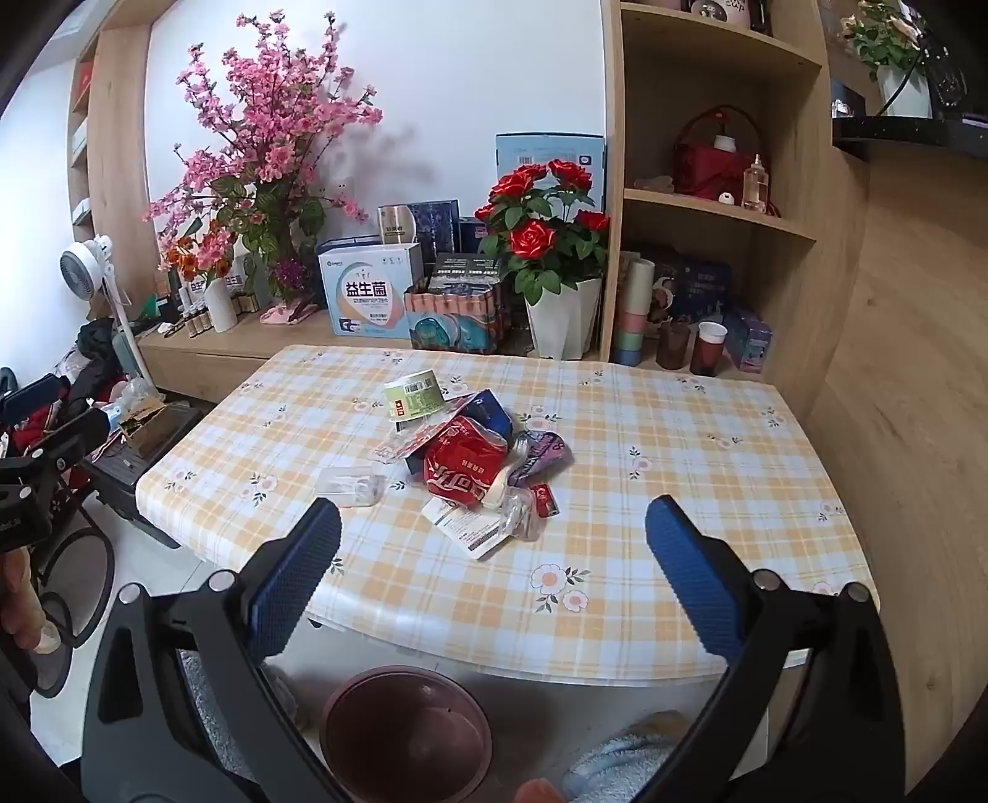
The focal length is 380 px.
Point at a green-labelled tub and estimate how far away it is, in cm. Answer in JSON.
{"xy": [412, 399], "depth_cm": 48.7}
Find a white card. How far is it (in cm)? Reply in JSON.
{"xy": [473, 532], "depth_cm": 41.7}
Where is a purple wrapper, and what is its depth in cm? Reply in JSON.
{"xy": [544, 454], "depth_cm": 50.2}
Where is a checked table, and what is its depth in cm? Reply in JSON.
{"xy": [711, 495], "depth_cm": 45.3}
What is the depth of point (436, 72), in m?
0.77
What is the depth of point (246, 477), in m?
0.50
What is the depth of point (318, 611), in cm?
34.6
